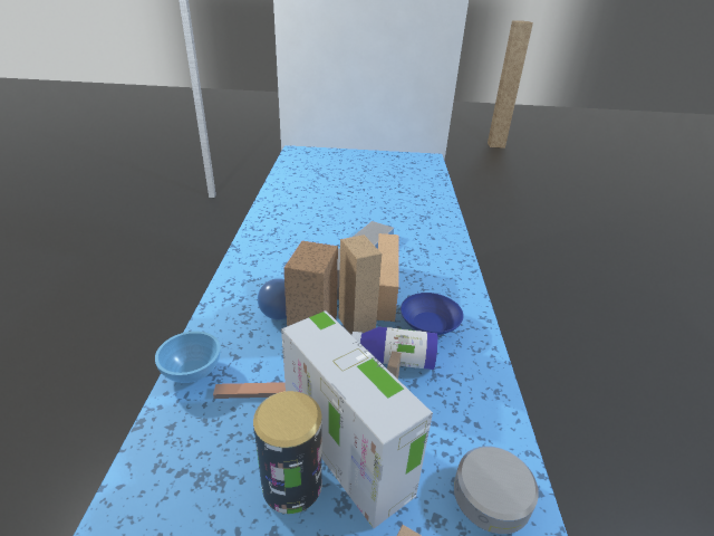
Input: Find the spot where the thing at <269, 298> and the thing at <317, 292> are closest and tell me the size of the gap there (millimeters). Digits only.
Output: 8
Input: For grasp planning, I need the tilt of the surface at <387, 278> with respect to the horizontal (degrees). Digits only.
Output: 0
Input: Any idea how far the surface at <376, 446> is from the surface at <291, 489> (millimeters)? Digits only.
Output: 114
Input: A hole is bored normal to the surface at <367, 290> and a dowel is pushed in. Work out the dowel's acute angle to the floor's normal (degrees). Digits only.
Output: 90
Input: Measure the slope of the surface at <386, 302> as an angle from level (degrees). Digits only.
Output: 90
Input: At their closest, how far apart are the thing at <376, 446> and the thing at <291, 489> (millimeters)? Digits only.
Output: 12
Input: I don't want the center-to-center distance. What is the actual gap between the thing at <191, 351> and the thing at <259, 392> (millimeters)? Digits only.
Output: 17
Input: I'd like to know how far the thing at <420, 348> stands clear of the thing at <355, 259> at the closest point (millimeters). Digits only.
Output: 15
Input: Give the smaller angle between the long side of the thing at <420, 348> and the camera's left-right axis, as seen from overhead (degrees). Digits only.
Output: 7
